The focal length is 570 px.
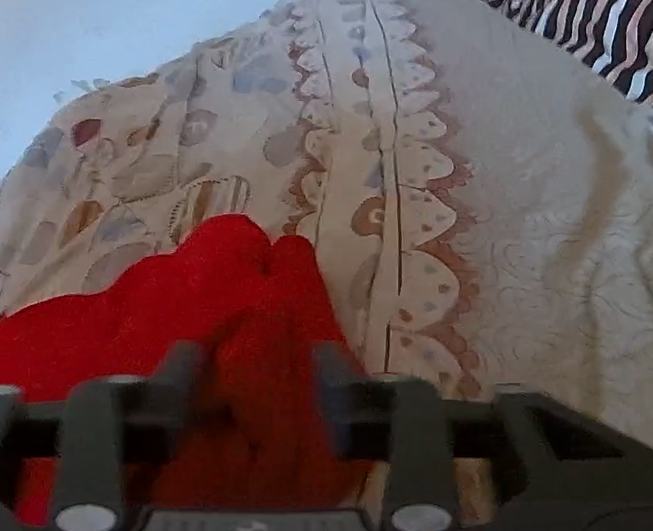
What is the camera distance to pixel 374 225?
1.018 ft

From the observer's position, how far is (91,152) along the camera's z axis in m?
0.62

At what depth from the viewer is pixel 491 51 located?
0.44m

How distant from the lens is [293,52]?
582 mm

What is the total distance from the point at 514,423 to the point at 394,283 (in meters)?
0.19

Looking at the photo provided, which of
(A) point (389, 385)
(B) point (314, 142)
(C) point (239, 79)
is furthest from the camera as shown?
(C) point (239, 79)

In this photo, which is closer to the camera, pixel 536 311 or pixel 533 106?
pixel 536 311

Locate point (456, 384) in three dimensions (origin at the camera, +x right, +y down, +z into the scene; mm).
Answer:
(47, 43, 199)

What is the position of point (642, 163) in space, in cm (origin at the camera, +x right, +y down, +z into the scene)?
(16.3, -4.8, 25.6)

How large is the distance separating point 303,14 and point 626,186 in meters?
0.51

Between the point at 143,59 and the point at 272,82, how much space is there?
0.96 m

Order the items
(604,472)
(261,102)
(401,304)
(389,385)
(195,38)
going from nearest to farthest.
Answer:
(604,472), (389,385), (401,304), (261,102), (195,38)

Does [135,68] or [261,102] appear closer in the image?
[261,102]

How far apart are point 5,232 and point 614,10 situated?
678mm

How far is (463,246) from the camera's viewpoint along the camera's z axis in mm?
262

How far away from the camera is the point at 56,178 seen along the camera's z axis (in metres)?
0.62

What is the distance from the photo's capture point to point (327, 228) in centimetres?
33.7

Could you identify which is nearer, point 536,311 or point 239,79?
point 536,311

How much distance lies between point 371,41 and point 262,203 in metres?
0.21

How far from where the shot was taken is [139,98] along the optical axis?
2.189ft

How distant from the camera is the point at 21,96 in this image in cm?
136.8

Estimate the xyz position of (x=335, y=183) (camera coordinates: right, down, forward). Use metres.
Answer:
(0.006, -0.054, 0.377)
